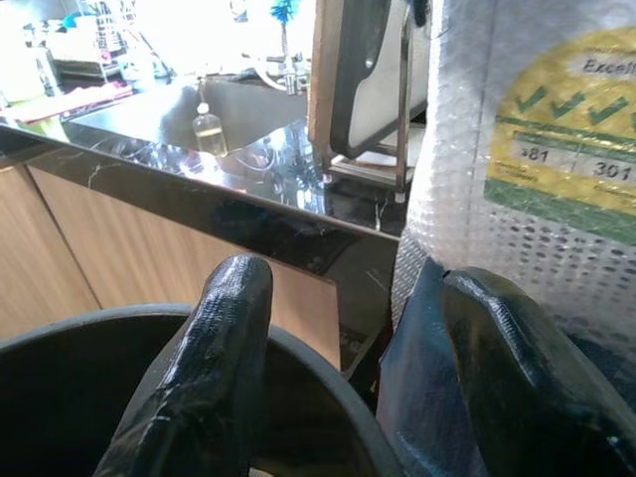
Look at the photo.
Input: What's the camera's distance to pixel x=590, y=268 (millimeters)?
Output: Depth: 189mm.
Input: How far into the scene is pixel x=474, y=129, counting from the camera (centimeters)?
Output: Looks like 19.0cm.
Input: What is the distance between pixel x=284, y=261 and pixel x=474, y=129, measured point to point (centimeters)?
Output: ~38.4cm
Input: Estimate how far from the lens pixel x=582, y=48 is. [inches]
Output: It's about 5.5in away.
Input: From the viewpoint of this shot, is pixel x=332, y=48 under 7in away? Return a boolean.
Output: false
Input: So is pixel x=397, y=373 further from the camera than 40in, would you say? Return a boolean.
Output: false
